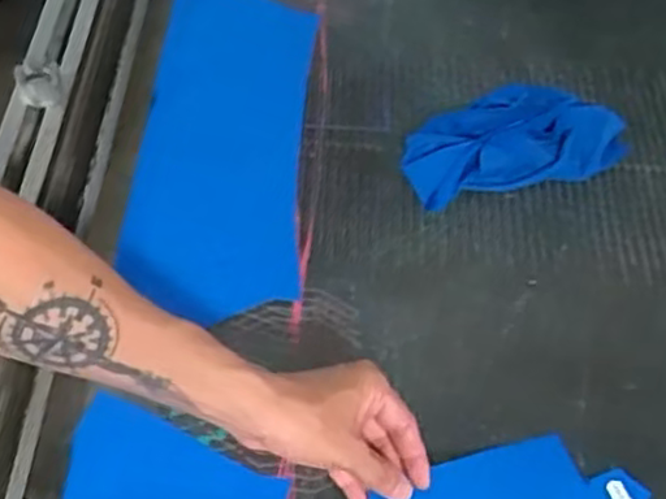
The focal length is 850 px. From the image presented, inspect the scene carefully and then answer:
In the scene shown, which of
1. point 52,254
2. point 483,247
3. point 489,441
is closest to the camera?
point 52,254

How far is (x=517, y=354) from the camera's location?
0.656 metres

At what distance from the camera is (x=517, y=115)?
759mm

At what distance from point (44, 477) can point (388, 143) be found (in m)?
0.895

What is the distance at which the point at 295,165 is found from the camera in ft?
2.495

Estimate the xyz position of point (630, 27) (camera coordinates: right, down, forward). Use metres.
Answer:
(0.295, -0.220, 0.844)

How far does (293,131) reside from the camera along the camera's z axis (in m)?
0.772

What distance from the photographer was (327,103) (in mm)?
804

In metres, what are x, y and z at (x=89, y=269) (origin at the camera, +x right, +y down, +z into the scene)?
(-0.134, 0.011, 0.467)

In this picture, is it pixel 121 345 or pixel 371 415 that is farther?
pixel 371 415

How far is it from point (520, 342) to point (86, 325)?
345 millimetres

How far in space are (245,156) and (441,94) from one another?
0.648ft

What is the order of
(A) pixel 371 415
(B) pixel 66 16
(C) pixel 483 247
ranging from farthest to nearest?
1. (B) pixel 66 16
2. (C) pixel 483 247
3. (A) pixel 371 415

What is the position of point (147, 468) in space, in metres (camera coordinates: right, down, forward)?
(-0.128, 0.151, 0.586)

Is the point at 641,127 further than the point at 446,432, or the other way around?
the point at 641,127

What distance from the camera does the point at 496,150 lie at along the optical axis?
74.3cm

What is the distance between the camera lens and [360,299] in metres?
0.684

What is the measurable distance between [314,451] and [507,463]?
16.2 centimetres

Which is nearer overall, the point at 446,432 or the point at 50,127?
the point at 446,432

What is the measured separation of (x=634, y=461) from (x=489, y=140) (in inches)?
11.49

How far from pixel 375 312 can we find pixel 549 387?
0.145 meters

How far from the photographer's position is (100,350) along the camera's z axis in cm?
47.8

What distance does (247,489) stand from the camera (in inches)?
23.24
